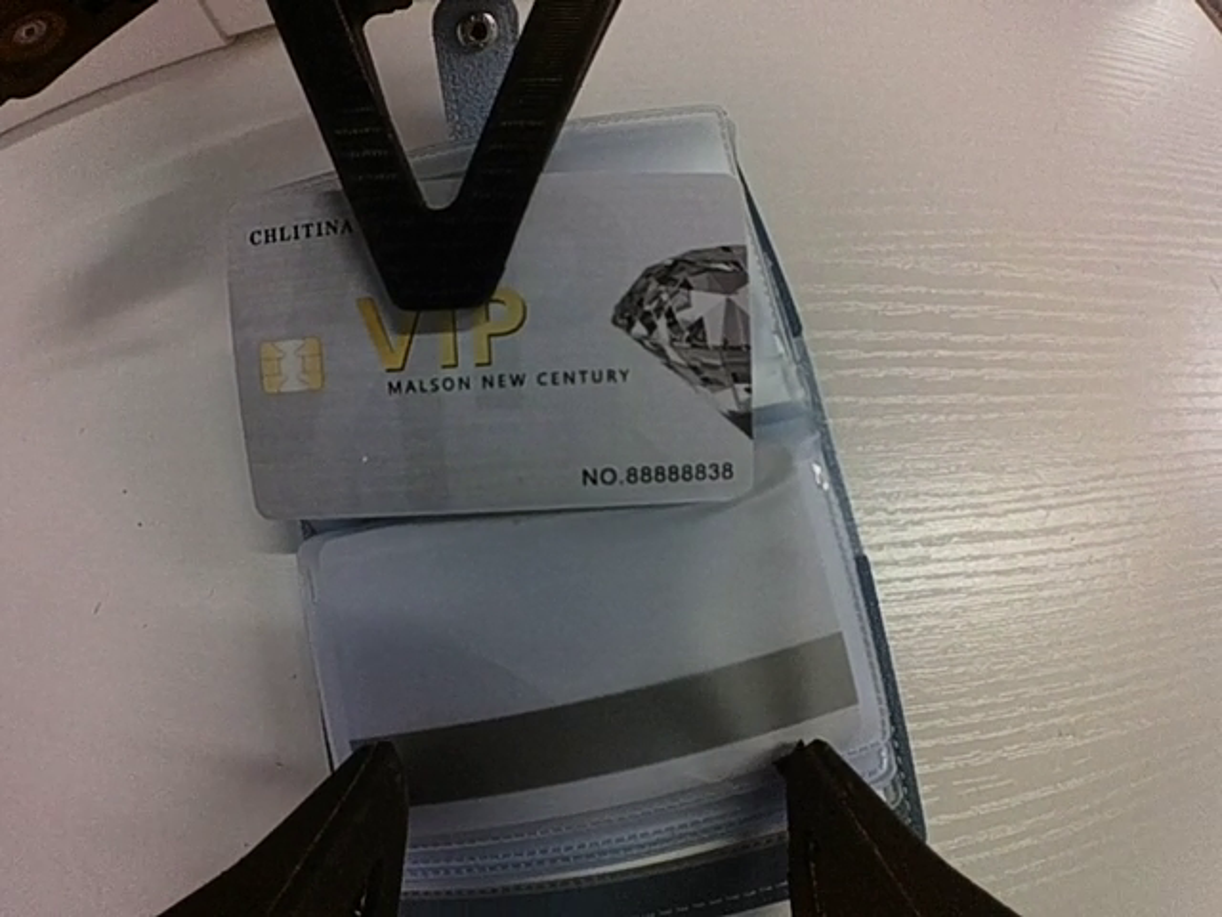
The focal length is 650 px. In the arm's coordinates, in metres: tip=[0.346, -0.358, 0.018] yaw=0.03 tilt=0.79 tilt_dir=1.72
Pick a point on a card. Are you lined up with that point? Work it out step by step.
Card: pixel (596, 386)
Spot straight below the gripper: (592, 783)
Error right in the image ≈ 0.003 m
Error up in the image ≈ 0.061 m
Image right, in the arm's axes = (cos(yaw), sin(yaw)) = (cos(0.03), sin(0.03)) = (1.000, 0.030)
Image up, in the arm's axes = (-sin(yaw), cos(yaw)) = (-0.030, 1.000)
Move = error right × image right + error up × image up = 0.003 × (1.000, 0.030) + 0.061 × (-0.030, 1.000) = (0.001, 0.061) m
New position = tip + move = (0.346, -0.358) + (0.001, 0.061) = (0.347, -0.297) m
Length of the move = √(0.001² + 0.061²) = 0.061 m
Lined up (within 0.02 m)? 0.061 ≥ 0.02, so no
